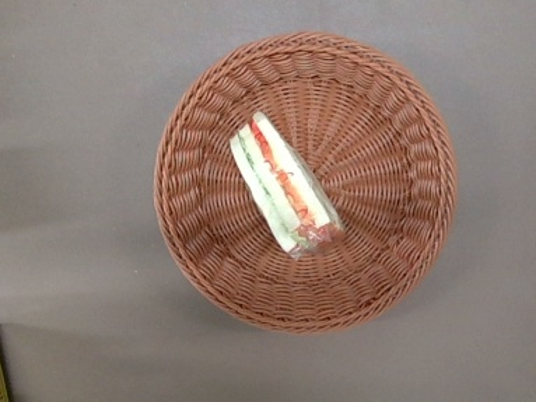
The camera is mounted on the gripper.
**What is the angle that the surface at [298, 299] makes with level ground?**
48 deg

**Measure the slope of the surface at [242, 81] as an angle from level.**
60 deg

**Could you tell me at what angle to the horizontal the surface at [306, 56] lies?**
63 deg

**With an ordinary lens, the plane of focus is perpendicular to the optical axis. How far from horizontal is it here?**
10 deg

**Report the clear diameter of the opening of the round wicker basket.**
275 mm

